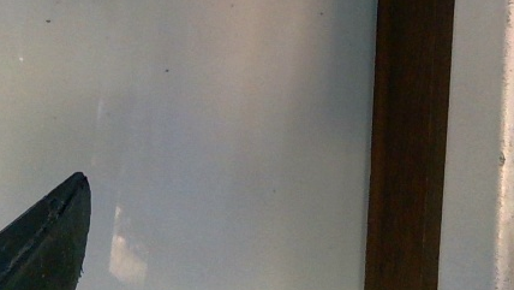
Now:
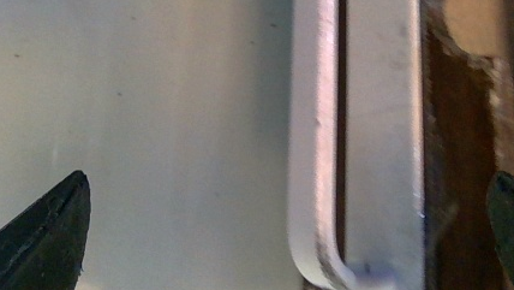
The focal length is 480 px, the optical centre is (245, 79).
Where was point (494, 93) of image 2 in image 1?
out of view
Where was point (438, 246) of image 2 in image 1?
moved
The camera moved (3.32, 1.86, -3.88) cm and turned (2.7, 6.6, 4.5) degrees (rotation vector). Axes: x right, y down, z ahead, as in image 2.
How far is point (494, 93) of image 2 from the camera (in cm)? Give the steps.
Match in image 1: out of view, so can't triangulate
Depth by eye ≈ 13.3 cm
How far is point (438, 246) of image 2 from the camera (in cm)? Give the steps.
Match in image 1: it moved, so can't triangulate
Depth by eye ≈ 13.5 cm
